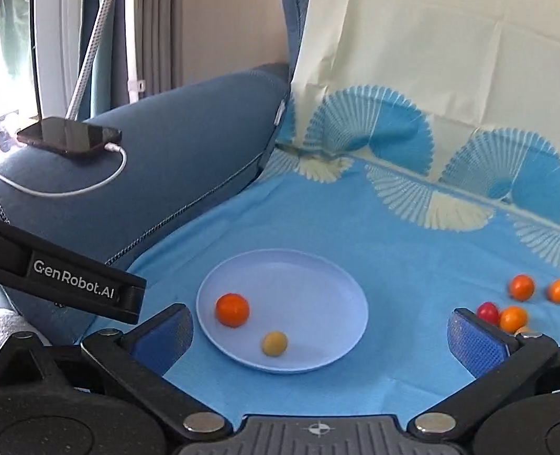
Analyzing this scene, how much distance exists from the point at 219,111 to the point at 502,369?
0.628 meters

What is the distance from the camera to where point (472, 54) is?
1.978 ft

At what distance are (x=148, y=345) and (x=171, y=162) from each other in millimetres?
457

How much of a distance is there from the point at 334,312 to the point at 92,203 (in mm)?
305

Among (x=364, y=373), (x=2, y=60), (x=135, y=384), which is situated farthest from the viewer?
(x=2, y=60)

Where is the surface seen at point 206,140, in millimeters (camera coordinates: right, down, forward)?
(-116, -134, 591)

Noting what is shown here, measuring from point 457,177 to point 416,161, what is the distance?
8.4 centimetres

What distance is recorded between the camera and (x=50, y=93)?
1000mm

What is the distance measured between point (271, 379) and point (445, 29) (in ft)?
2.129

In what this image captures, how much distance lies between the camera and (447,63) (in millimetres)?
628

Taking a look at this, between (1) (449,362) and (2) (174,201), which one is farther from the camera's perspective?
(2) (174,201)

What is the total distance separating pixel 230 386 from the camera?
1.194 ft

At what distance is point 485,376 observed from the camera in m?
0.068

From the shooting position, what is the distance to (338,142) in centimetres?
75.1

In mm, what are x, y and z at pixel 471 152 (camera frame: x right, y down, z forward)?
(353, -140, 659)

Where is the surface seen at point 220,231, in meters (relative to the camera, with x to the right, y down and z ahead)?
(-0.088, 0.006, 0.578)

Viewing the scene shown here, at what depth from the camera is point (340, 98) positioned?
2.366ft

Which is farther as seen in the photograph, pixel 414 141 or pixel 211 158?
pixel 414 141

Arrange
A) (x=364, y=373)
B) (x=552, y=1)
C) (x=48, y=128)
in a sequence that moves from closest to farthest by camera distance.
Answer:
(x=364, y=373)
(x=48, y=128)
(x=552, y=1)

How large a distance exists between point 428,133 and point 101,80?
781mm

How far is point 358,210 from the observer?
2.107ft

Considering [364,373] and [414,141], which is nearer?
[364,373]

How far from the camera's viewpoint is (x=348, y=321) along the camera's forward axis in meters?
0.431
